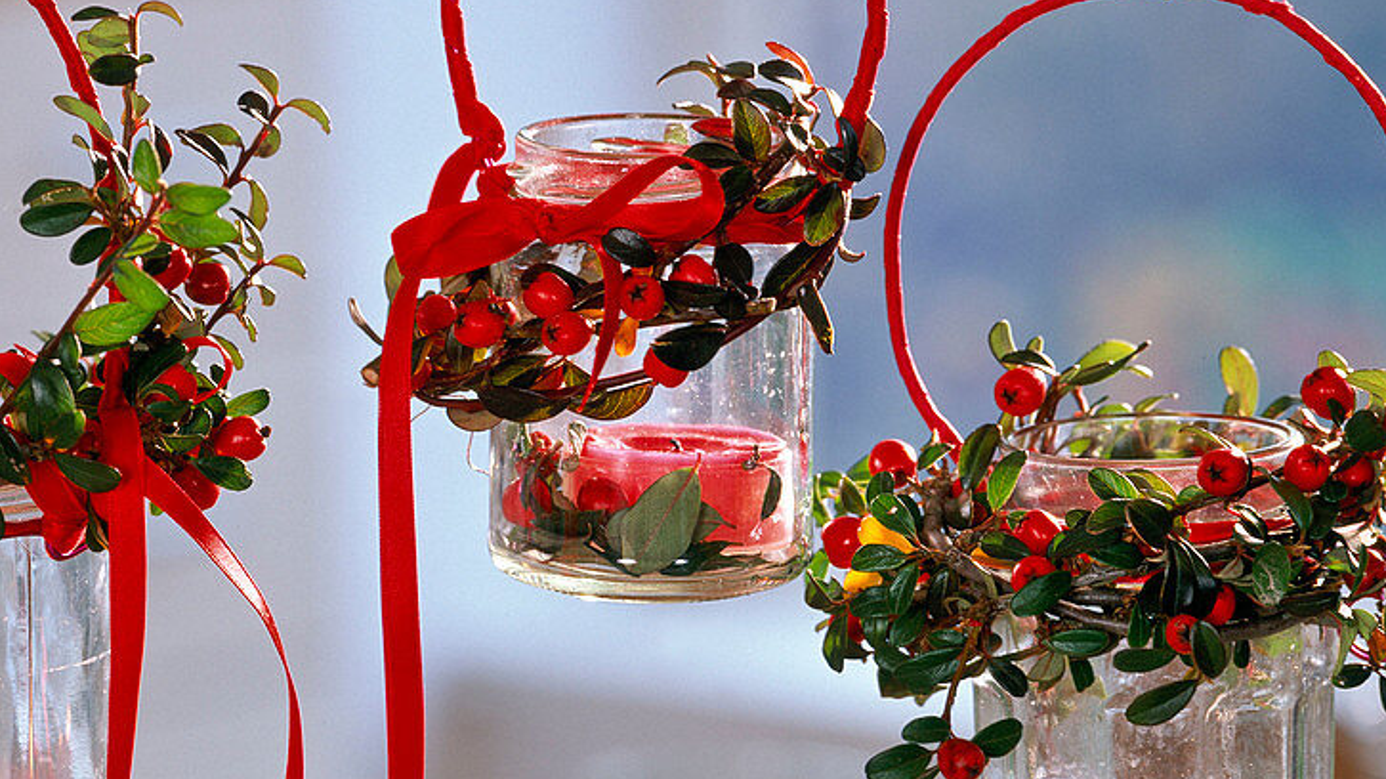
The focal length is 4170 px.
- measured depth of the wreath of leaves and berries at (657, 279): 0.675 metres
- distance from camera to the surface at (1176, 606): 0.653 metres
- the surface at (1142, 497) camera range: 0.658 metres
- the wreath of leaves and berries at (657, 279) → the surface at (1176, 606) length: 0.099 metres
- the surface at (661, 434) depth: 0.704 metres
